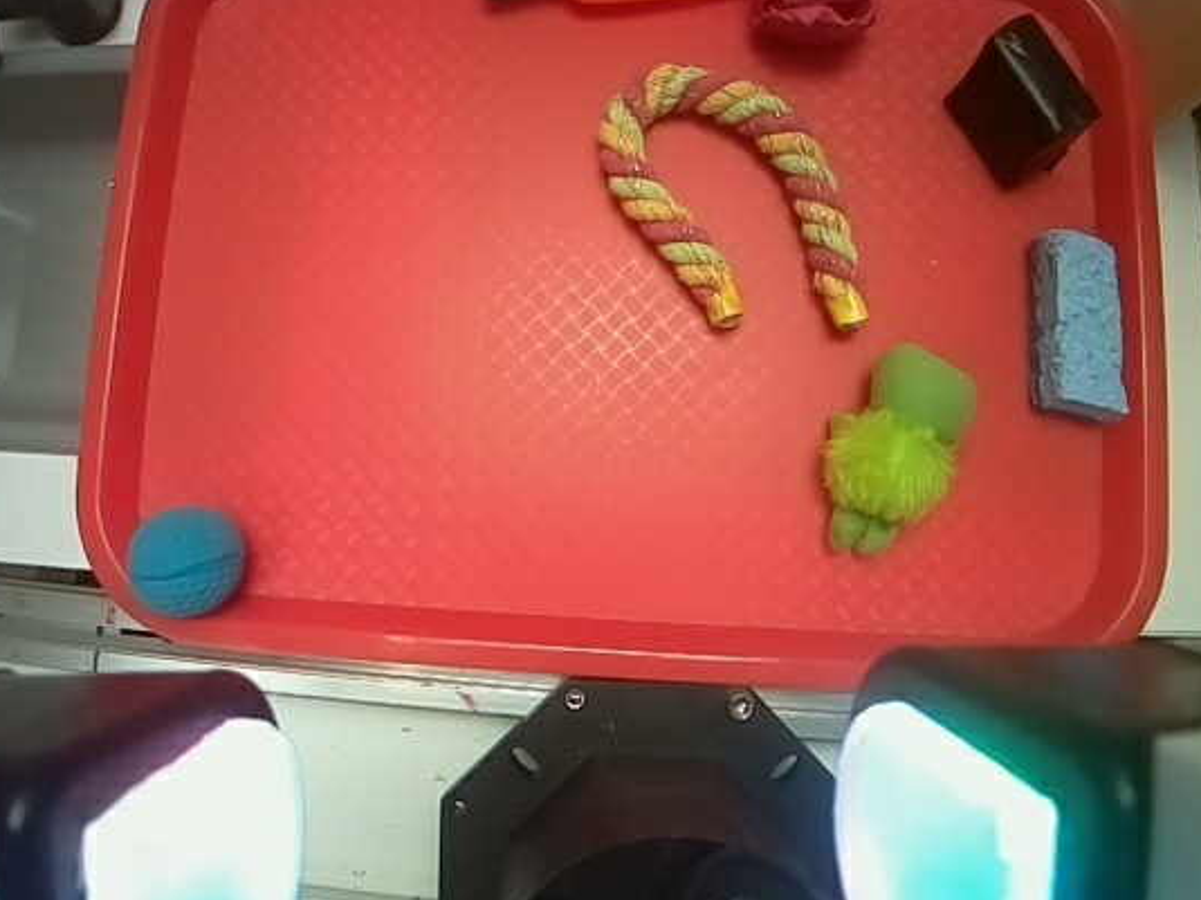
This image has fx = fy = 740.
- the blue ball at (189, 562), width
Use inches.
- Roughly 1.6in.
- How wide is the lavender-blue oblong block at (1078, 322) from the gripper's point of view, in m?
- Somewhere near 0.031m.
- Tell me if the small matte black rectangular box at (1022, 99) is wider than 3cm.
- yes
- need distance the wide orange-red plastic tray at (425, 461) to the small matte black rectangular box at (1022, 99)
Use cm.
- They're about 25.8cm apart.
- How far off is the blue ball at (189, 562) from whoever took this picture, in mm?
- Close to 256mm.
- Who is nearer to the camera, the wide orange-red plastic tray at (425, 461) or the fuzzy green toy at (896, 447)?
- the fuzzy green toy
